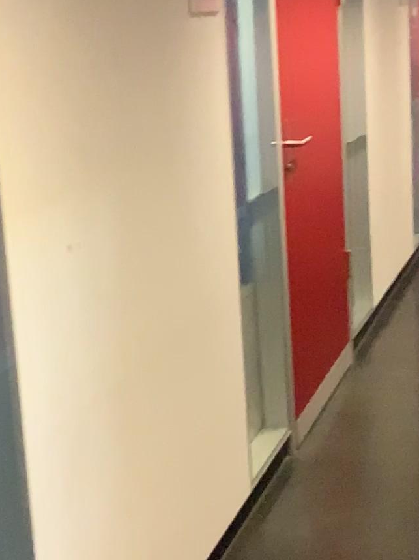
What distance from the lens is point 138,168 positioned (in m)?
2.31

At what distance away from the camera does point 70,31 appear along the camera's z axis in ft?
6.50

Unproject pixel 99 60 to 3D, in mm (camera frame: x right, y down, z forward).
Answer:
(-226, -453, 2108)

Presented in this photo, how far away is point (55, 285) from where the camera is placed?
1963 millimetres

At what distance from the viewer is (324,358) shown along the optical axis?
4022mm

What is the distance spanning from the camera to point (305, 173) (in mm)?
3765

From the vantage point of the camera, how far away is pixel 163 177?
2456 mm

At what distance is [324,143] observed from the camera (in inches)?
156

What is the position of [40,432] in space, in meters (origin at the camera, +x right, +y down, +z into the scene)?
(-0.31, 0.28, 1.93)

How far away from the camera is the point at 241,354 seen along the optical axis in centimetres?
305

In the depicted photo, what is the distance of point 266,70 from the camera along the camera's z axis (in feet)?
11.2
